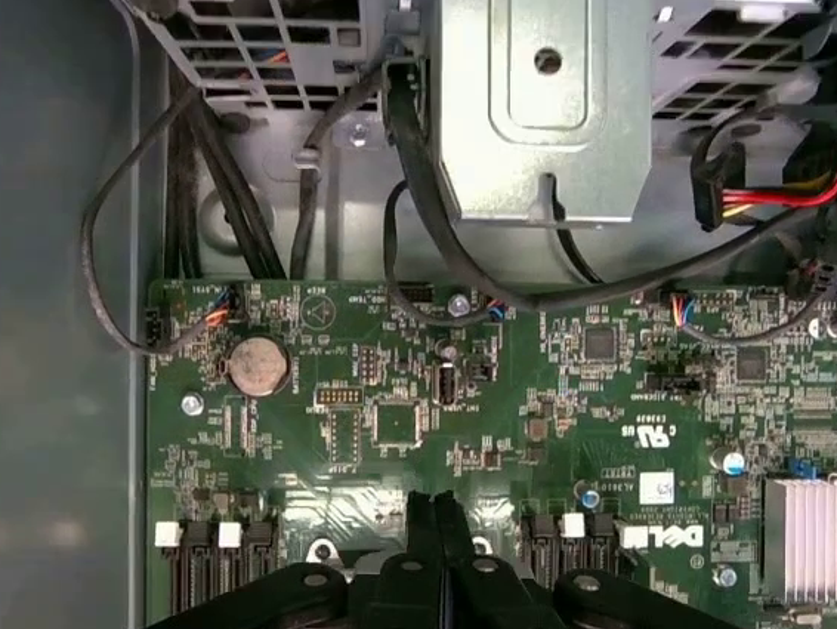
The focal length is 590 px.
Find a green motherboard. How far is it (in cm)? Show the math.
Position in the image: (586, 429)
Opposite edges: (146, 443), (831, 482)
Size in the image = sqrt((831 - 146)^2 + (482 - 443)^2) = 686 px
True size ≈ 25.0 cm
Distance = focal length * true size / size in the image = 590 * 25.0 / 686 = 21.5 cm
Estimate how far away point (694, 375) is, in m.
0.212
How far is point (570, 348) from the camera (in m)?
0.217
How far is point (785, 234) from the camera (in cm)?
21.4
